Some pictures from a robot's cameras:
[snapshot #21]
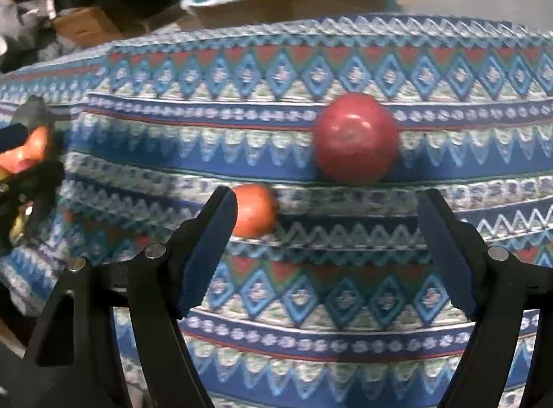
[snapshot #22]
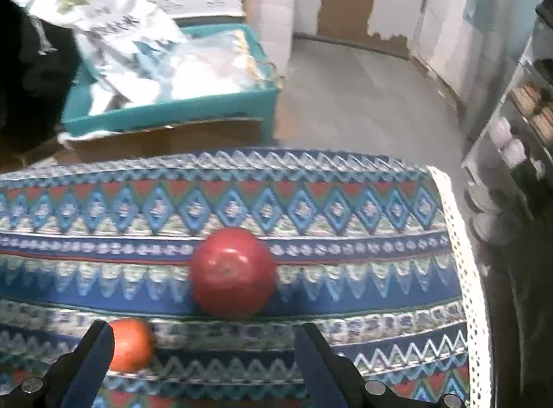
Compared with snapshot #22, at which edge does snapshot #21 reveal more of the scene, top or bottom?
bottom
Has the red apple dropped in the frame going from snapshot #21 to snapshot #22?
yes
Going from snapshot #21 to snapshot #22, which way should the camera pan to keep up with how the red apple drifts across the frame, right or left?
left
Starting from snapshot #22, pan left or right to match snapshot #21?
left
